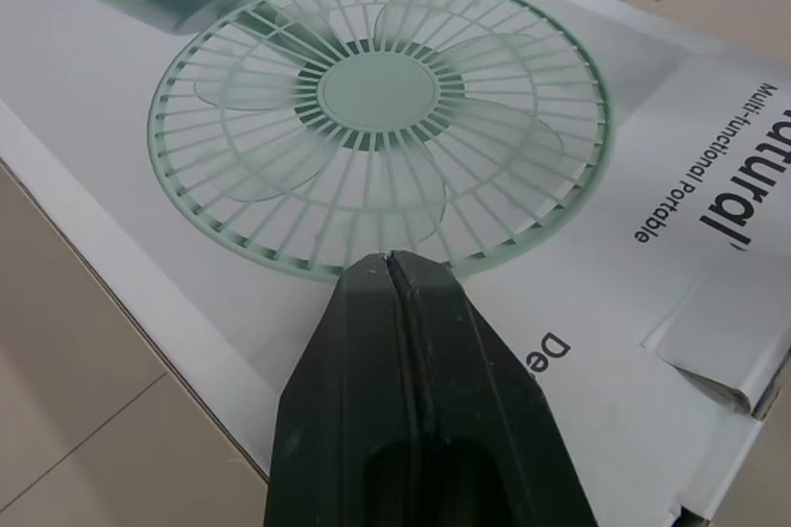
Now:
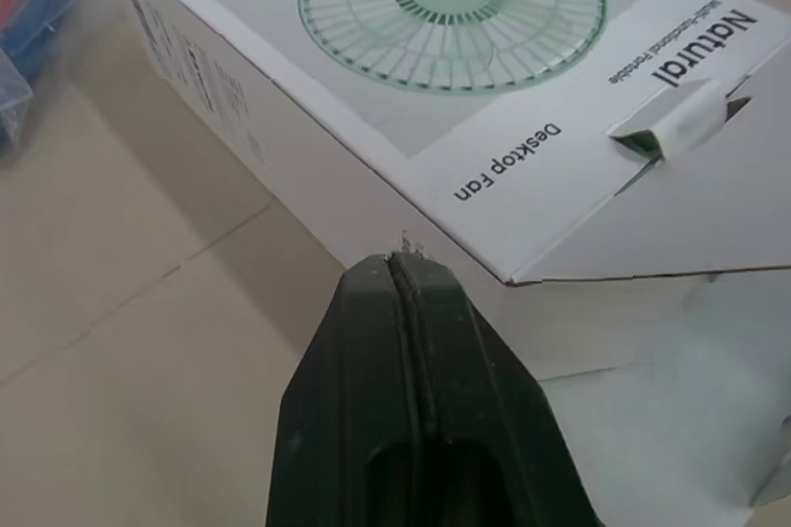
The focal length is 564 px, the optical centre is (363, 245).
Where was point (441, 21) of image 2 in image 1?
[364, 146]
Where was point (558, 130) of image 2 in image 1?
[565, 348]
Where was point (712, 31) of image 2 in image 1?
[776, 136]
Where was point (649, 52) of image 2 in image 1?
[688, 180]
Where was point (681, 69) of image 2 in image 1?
[744, 208]
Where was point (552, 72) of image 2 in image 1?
[543, 229]
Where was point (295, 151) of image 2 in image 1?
[155, 356]
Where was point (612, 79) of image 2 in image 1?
[639, 235]
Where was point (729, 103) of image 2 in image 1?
out of view
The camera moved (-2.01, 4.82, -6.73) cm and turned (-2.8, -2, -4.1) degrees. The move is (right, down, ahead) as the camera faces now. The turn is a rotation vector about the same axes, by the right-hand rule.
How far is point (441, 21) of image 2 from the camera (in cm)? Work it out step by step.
In image 1: (364, 146)
Lens distortion: small
Corrected for the turn = (364, 146) rotated by (2.8, 2, 4.1) degrees = (392, 118)
Disparity in y = 118 - 21 = 97 px
Pixels from centre = 118 - 245 = -127 px
Depth = (focal length * move down - pixels from centre * move ahead) / disparity = (564 * 4.82 - (-127) * (-6.73)) / 97 = (2718.48 - 854.71) / 97 = 1863.77 / 97 = 19.2 cm
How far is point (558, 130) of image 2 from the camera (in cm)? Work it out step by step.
In image 1: (565, 348)
Lens distortion: small
Corrected for the turn = (565, 348) rotated by (2.8, 2, 4.1) degrees = (579, 336)
Disparity in y = 336 - 130 = 206 px
Pixels from centre = 336 - 245 = 91 px
Depth = (focal length * move down - pixels from centre * move ahead) / disparity = (564 * 4.82 - 91 * (-6.73)) / 206 = (2718.48 - (-612.43)) / 206 = 3330.91 / 206 = 16.2 cm
